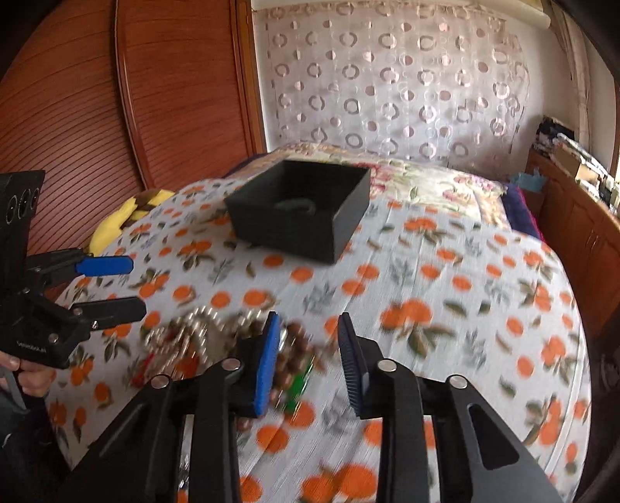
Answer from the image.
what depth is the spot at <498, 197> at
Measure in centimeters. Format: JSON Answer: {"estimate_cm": 88.3}
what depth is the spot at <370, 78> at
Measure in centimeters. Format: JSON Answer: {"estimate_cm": 147.3}
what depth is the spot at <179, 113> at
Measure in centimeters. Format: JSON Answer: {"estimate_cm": 78.0}
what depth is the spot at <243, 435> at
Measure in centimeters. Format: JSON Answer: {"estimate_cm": 12.0}
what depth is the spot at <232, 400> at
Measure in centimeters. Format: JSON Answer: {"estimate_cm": 6.4}
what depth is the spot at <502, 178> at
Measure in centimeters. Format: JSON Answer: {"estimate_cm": 146.1}
